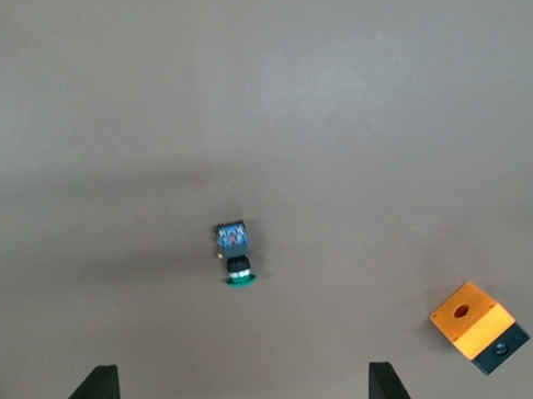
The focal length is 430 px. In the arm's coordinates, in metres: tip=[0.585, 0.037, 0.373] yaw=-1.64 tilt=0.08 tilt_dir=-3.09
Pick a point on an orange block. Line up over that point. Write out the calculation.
Orange block: pixel (471, 318)
Going straight down, the gripper lands at: (257, 206)
Error right in the picture ≈ 0.255 m
Error up in the picture ≈ -0.134 m
Picture right, in the arm's axes = (cos(yaw), sin(yaw)) = (cos(-1.64), sin(-1.64)) = (-0.069, -0.998)
Picture up, in the arm's axes = (-sin(yaw), cos(yaw)) = (0.998, -0.069)
Move = error right · picture right + error up · picture up = 0.255 · (-0.069, -0.998) + (-0.134) · (0.998, -0.069) = (-0.151, -0.245) m
New position = tip + move = (0.585, 0.037) + (-0.151, -0.245) = (0.434, -0.208) m
Length of the move = √((-0.151)² + (-0.245)²) = 0.288 m
Already lined up (within 0.02 m)? 0.288 ≥ 0.02, so no
